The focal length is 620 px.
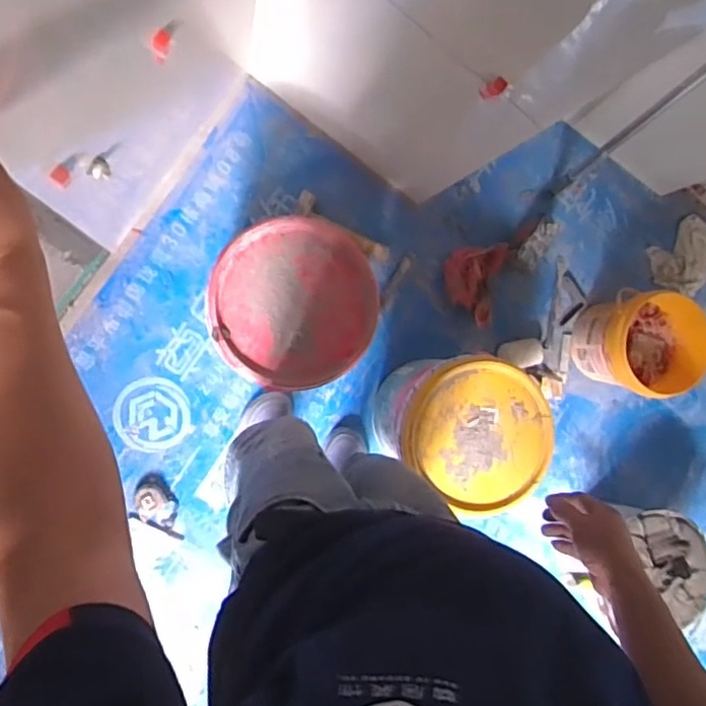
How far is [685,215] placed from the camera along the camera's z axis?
5.216 ft

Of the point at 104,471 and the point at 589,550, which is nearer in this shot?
the point at 104,471

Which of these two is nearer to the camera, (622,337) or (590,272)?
(622,337)

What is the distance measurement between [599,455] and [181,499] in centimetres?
103.8

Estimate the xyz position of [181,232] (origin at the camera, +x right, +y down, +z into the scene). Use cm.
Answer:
(-38.1, -26.6, 137.5)

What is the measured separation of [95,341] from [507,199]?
1008 millimetres

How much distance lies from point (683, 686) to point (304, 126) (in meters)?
1.240

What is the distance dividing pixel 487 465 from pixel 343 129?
78.0 centimetres

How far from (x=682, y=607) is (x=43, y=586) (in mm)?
1415

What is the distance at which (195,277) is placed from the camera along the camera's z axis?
137.4 cm

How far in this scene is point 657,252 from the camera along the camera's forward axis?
158.5cm

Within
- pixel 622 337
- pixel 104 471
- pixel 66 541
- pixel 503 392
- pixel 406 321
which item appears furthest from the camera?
pixel 406 321

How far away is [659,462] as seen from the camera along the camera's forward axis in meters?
1.602

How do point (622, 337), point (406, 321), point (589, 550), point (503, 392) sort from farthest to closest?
1. point (406, 321)
2. point (622, 337)
3. point (503, 392)
4. point (589, 550)

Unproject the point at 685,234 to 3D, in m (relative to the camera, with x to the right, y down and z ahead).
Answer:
(0.854, -0.304, 1.594)

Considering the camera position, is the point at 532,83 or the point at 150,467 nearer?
the point at 150,467

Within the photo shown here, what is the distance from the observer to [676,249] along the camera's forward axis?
1.587 metres

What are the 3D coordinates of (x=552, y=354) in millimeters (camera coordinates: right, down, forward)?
(494, 4, 1538)

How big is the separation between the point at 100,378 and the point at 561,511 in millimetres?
1009

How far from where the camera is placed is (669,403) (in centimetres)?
159.0

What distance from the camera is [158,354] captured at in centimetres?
135.5

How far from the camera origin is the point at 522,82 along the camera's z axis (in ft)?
4.863

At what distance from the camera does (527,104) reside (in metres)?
1.507
